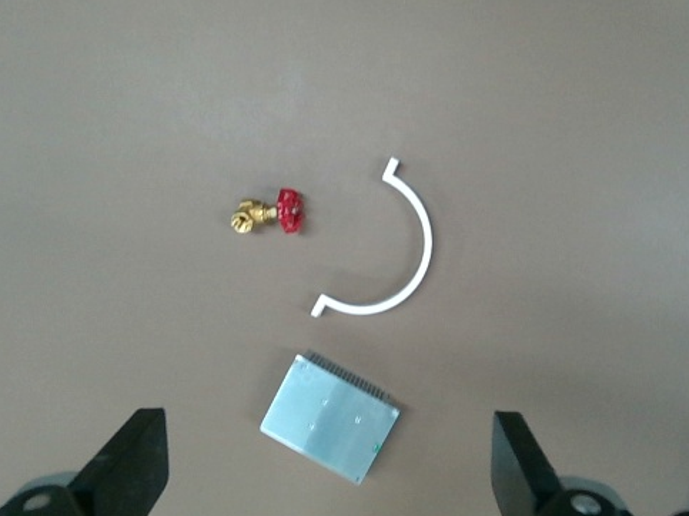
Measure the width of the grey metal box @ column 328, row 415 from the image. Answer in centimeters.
13.0 centimeters.

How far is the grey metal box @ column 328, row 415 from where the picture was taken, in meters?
0.619 meters.

